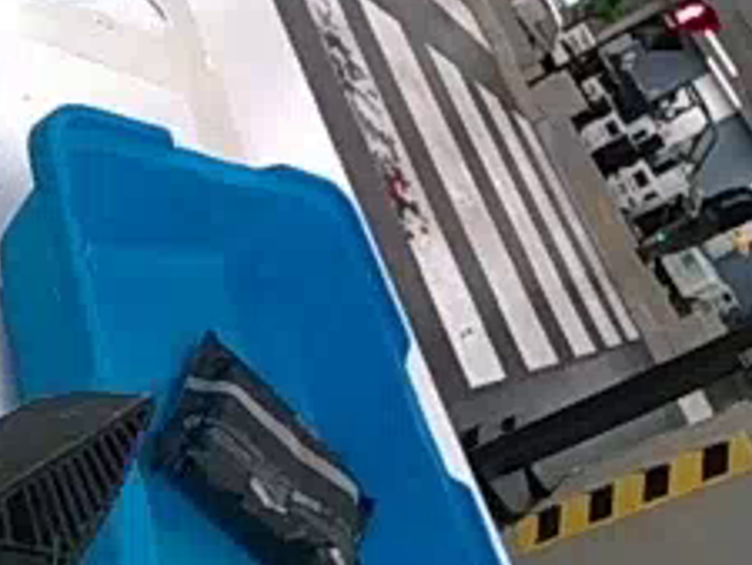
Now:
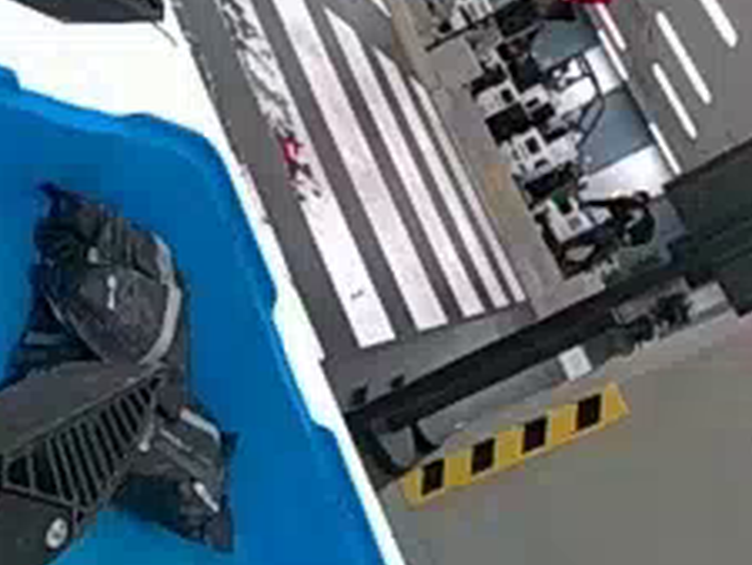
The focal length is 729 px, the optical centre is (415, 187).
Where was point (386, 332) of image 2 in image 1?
[496, 372]
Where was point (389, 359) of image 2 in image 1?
[500, 400]
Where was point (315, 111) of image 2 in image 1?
[422, 149]
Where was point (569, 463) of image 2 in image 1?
[697, 514]
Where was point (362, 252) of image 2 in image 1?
[471, 290]
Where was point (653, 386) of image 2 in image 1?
out of view
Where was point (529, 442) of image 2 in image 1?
[651, 491]
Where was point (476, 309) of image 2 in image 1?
[587, 348]
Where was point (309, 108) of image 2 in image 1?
[415, 146]
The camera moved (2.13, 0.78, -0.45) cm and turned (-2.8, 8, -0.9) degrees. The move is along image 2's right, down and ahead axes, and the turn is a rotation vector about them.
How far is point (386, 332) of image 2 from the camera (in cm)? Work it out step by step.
Same point in image 1: (496, 372)
Lens distortion: small
With the camera's turn undone = (496, 372) rotated by (2.8, -8, 0.9) degrees = (391, 334)
Disparity in x = 391 - 386 = 5 px, too small to triangulate
Estimated depth ≈ 301.4 cm
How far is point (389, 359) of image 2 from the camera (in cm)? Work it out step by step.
Same point in image 1: (500, 400)
Lens distortion: small
With the camera's turn undone = (500, 400) rotated by (2.8, -8, 0.9) degrees = (394, 361)
Disparity in x = 394 - 389 = 5 px, too small to triangulate
Estimated depth ≈ 290.8 cm
